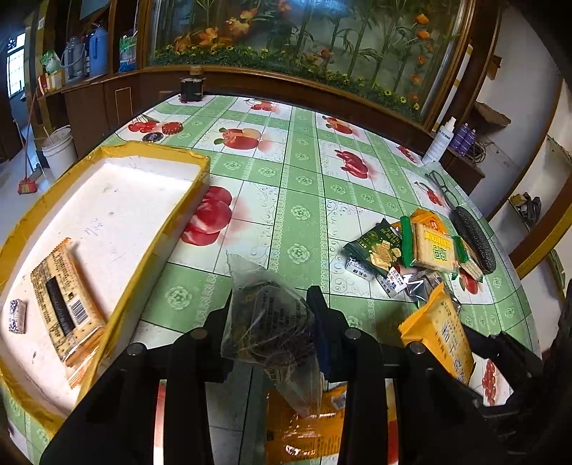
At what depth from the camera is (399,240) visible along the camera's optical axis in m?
0.228

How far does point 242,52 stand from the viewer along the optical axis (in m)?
0.887

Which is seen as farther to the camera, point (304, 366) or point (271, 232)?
point (271, 232)

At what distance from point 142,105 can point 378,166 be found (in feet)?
4.535

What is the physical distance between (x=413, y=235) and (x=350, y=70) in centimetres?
120.6

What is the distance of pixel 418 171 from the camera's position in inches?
17.56

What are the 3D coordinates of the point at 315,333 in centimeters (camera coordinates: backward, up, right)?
(-8.6, -4.2, 1.7)

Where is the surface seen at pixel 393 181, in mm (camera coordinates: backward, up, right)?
(-373, 102, 227)

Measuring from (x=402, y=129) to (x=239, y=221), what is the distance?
1341mm

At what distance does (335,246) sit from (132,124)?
0.407 meters

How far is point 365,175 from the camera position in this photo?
357 mm

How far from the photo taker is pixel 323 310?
3.66 inches

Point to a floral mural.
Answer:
[304, 32]

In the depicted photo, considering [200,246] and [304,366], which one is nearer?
[304,366]

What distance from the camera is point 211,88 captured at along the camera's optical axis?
38.56 inches

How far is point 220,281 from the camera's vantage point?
0.182 m

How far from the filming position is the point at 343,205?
28.2cm

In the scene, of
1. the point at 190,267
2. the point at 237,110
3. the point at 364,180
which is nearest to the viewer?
the point at 190,267
